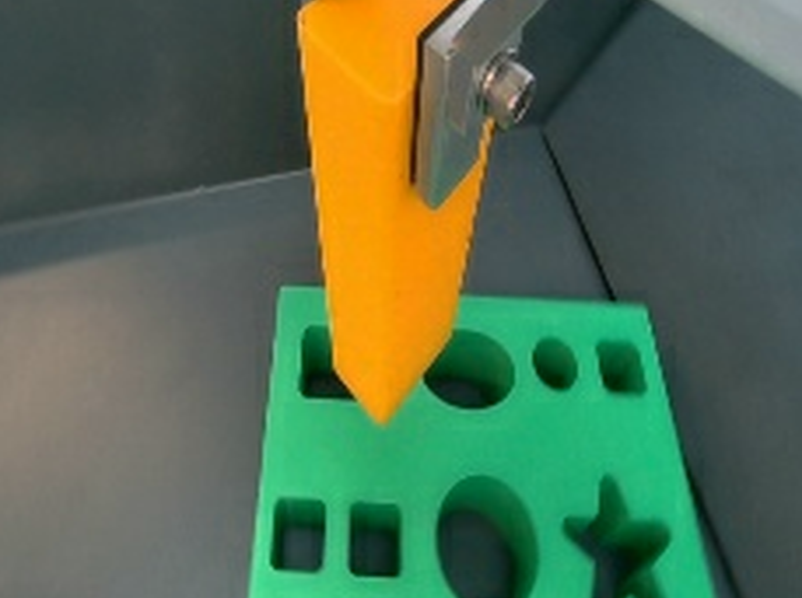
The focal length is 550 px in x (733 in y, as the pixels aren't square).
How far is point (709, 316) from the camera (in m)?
0.344
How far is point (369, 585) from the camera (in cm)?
26.6
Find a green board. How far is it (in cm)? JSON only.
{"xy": [527, 512], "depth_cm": 28.4}
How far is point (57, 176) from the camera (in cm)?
40.1
